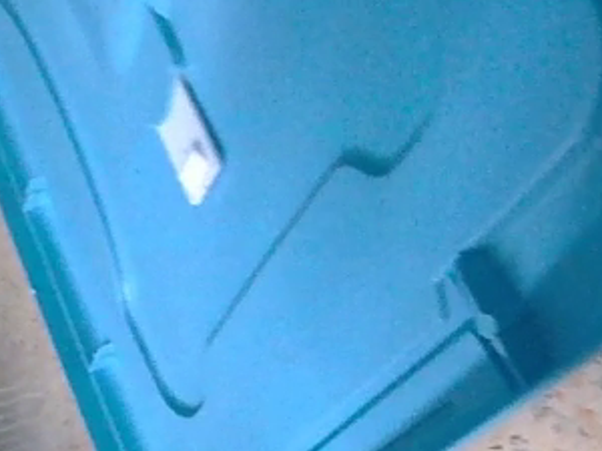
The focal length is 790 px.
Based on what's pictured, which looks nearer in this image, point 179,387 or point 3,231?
point 179,387

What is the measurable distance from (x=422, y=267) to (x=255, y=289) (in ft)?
0.185

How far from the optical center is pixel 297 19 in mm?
160

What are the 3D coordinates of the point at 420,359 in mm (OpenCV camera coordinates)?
(22, 25, 149)

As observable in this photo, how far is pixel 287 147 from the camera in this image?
17.0cm

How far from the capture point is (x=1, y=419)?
0.455m

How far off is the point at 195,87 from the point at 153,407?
0.368 ft

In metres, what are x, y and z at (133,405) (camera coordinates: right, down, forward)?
(-0.058, 0.062, 0.264)

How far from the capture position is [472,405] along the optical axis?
0.140 metres

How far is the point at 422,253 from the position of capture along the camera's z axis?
0.471 feet

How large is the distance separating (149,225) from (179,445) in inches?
2.77

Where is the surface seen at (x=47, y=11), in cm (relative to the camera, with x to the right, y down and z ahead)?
(-8.7, -7.3, 26.6)

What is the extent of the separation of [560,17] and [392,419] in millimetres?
82

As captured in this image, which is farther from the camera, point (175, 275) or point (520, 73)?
point (175, 275)

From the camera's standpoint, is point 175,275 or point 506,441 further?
point 175,275

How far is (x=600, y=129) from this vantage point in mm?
113

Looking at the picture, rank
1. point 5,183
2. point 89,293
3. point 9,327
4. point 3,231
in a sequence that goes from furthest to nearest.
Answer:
1. point 9,327
2. point 3,231
3. point 5,183
4. point 89,293

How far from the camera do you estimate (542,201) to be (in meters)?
0.122

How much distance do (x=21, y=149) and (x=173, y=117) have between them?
0.132 metres

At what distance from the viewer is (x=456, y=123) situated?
13.3 cm

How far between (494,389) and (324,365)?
47mm

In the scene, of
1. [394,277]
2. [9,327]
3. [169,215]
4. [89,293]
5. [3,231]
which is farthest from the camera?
[9,327]

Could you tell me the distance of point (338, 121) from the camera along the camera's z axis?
15.6cm
